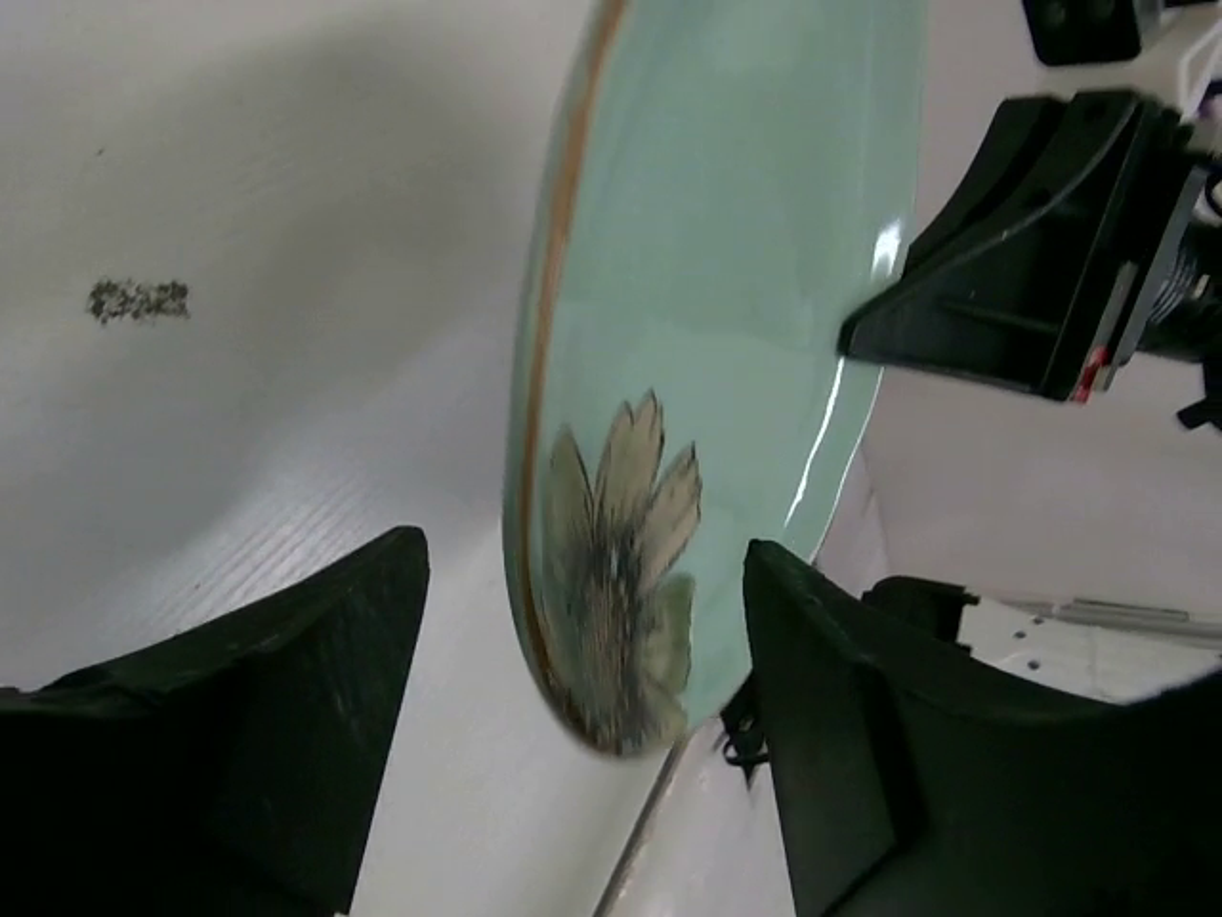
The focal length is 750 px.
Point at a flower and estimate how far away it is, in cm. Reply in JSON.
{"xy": [613, 612], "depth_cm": 15.4}
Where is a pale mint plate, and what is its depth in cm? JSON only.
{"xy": [732, 176], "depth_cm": 16.7}
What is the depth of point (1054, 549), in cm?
78.6
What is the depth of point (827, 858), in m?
0.088
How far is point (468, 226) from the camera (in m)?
0.339
